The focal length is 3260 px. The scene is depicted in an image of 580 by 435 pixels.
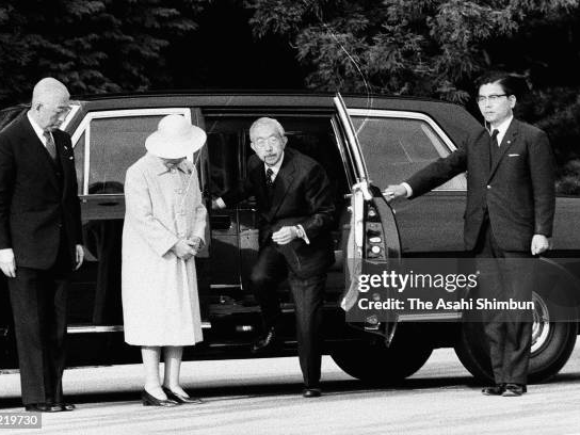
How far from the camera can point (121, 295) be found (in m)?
19.5

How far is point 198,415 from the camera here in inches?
733

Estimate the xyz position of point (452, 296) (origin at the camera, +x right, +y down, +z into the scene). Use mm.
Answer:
(1025, 501, 20532)

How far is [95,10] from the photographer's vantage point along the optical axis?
39.4 m

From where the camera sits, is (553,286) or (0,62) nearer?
(553,286)

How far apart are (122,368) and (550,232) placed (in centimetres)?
1037

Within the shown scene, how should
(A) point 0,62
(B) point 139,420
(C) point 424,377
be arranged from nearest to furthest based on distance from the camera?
(B) point 139,420
(C) point 424,377
(A) point 0,62

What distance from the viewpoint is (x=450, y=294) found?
20.5m

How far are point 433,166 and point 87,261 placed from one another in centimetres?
228

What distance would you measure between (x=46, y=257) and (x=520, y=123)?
10.7 ft

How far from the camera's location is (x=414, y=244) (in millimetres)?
20360

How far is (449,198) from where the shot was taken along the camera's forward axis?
2089cm

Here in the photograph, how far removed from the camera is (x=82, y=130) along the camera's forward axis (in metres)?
19.7

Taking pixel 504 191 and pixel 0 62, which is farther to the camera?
pixel 0 62

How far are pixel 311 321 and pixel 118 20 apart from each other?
68.3 ft

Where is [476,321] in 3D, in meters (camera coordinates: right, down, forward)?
(1.19, 0.66, 20.75)

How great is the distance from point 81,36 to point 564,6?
829cm

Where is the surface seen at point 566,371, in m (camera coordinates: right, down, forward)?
(2.11, 1.17, 24.85)

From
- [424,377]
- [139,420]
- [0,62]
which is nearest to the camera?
[139,420]

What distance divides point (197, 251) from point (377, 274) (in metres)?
1.12

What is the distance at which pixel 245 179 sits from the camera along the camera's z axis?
65.9ft

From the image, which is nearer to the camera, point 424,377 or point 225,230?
point 225,230

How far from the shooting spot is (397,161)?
68.0 feet
